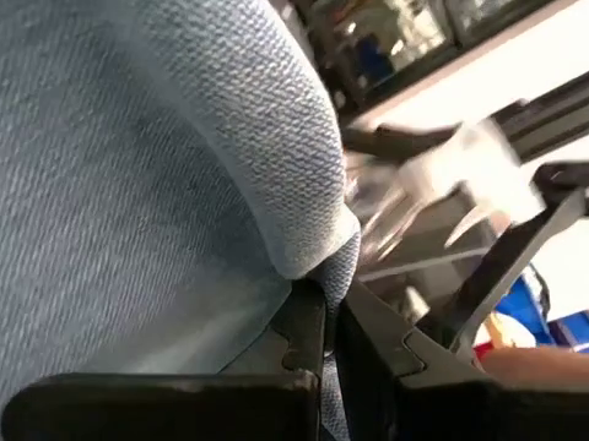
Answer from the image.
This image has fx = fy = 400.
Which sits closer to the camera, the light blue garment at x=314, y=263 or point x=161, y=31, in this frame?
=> Point x=161, y=31.
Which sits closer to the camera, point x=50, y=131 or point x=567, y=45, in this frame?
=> Point x=50, y=131.
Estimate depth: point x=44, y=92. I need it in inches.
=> Roughly 3.5 inches.
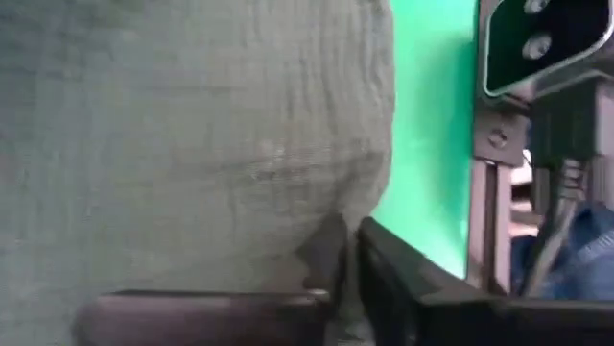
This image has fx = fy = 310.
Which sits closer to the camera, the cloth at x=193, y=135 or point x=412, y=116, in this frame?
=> The cloth at x=193, y=135.
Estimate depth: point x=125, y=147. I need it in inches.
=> Roughly 4.1 inches.
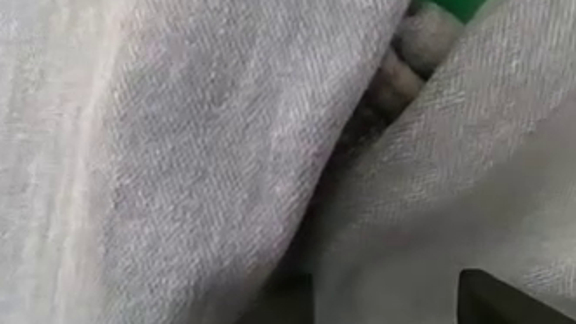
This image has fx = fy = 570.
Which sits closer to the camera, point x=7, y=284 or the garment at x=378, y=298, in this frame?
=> The garment at x=378, y=298.
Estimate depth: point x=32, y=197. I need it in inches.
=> Roughly 5.3 inches.
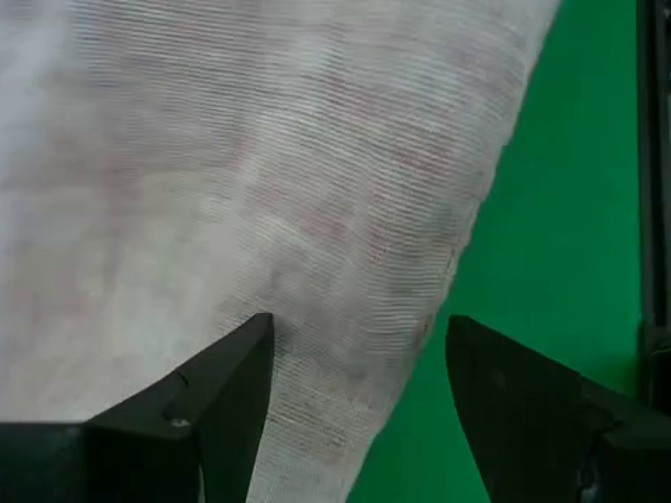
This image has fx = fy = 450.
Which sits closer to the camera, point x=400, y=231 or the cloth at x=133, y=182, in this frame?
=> Point x=400, y=231.
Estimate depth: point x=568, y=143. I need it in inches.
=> Roughly 11.1 inches.
